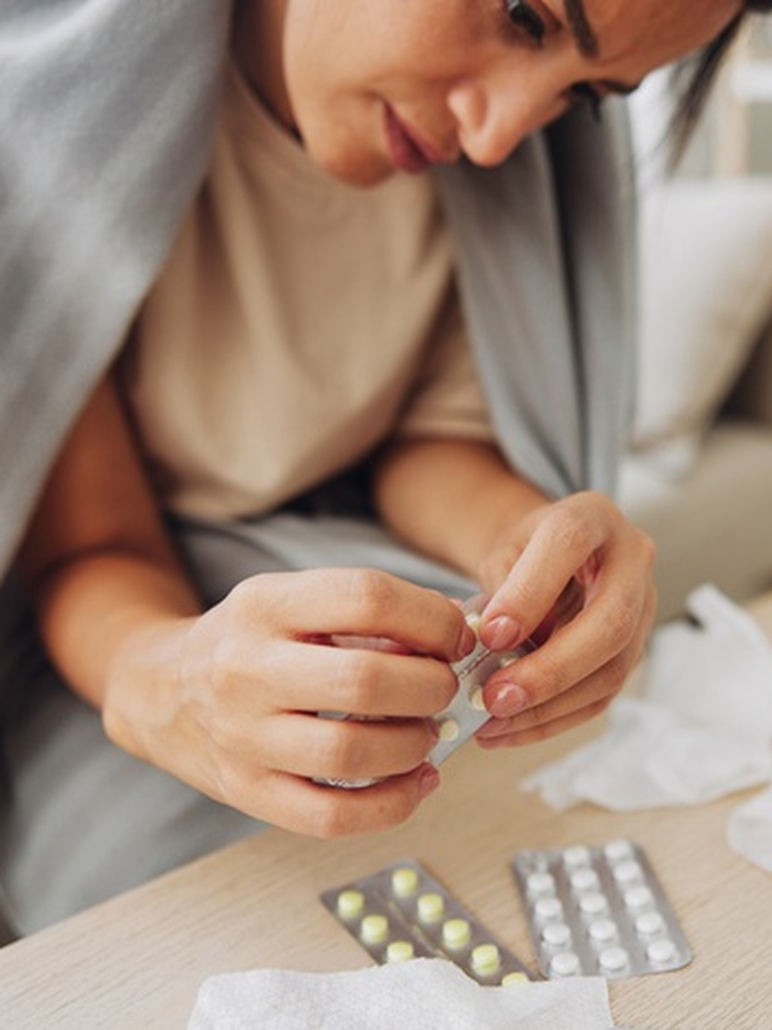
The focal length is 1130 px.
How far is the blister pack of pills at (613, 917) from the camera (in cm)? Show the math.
Edge pixels: (513, 859), (690, 962)
Physical size ≈ 8.1 cm
Size in the image = √((690 − 513)² + (962 − 859)²) = 205 px
Depth = focal length × physical size ÷ size in the image = 1130 × 8.1 ÷ 205 = 44.6 cm
